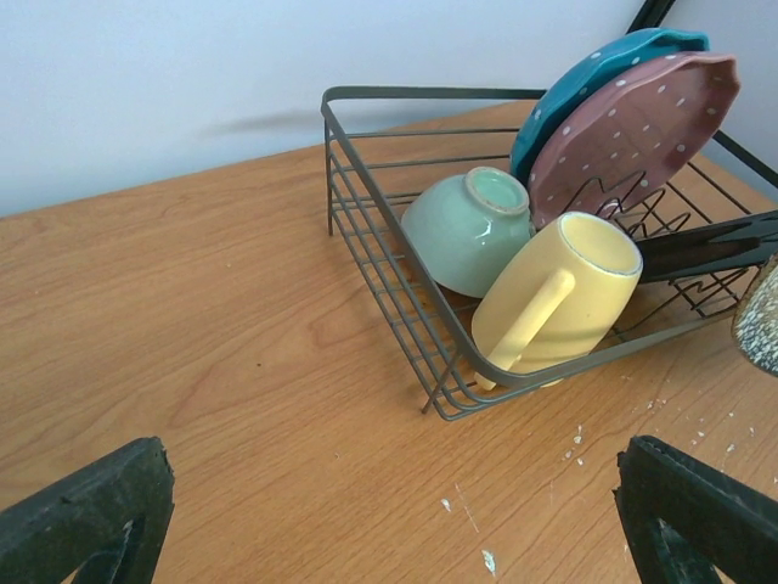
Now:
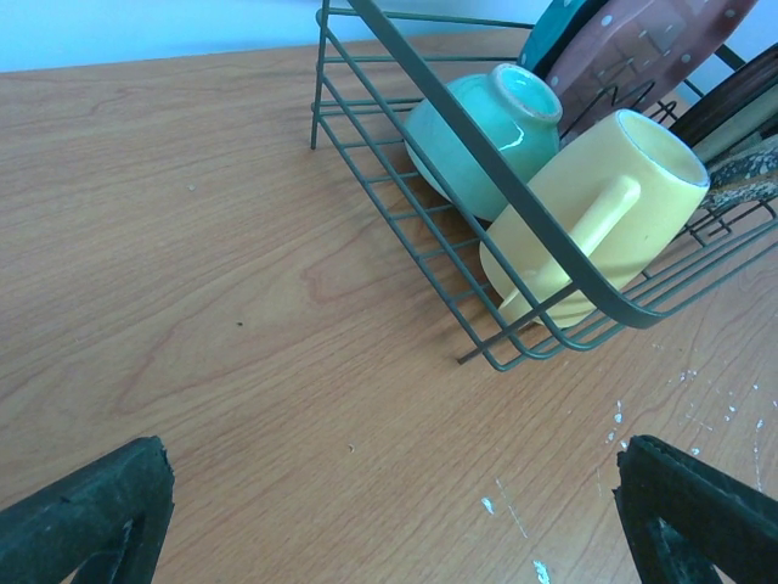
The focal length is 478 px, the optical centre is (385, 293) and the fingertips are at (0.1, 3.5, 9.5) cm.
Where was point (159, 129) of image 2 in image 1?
[208, 223]
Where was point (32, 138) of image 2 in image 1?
[123, 237]
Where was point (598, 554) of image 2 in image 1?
[543, 549]
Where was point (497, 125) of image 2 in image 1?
[468, 220]
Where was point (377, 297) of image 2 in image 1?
[366, 342]
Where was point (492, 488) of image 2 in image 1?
[452, 491]
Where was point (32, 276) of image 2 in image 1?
[119, 334]
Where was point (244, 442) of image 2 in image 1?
[257, 449]
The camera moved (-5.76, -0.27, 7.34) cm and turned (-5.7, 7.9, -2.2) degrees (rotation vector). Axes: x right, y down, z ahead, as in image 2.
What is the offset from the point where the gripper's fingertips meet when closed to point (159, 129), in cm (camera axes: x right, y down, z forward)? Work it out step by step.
Match in image 1: (208, 223)
Lens distortion: small
With the camera's turn undone = (208, 223) rotated by (5.7, -7.9, 2.2) degrees = (128, 159)
Shift in x = 128 - 159 = -31 px
Pixels from centre = 128 - 385 = -257 px
Depth = (focal length * move right - pixels from centre * move ahead) / shift = (478 * (-5.76) - (-257) * 7.34) / (-31) = (-2753.28 - (-1886.38)) / (-31) = -866.9 / (-31) = 28.0 cm
Right of the camera = (x - centre x) * depth / focal length = (159 - 385) * 28.0 / 478 = -13.2 cm
Down from the camera = (y - centre y) * depth / focal length = (129 - 293) * 28.0 / 478 = -9.6 cm
Offset = (right, down, depth) - fingertips = (-13.2, -9.6, 28.0) - (0.1, 3.5, 9.5) = (-13.3, -13.1, 18.5) cm
Would the fingertips close on that exact spot? no
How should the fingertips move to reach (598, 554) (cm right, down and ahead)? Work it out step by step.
Match in image 1: (543, 549)
Lens distortion: small
With the camera's turn undone = (543, 549) rotated by (5.7, -7.9, 2.2) degrees = (459, 488)
Shift in x = 459 - 598 = -139 px
Pixels from centre = 459 - 385 = 74 px
Depth = (focal length * move right - pixels from centre * move ahead) / shift = (478 * (-5.76) - 74 * 7.34) / (-139) = (-2753.28 - 543.16) / (-139) = -3296.44 / (-139) = 23.7 cm
Right of the camera ~ 10.8 cm
Down from the camera ~ 13.1 cm
Offset = (right, down, depth) - fingertips = (10.8, 13.1, 23.7) - (0.1, 3.5, 9.5) = (10.7, 9.6, 14.2) cm
Would the fingertips close on that exact spot? no
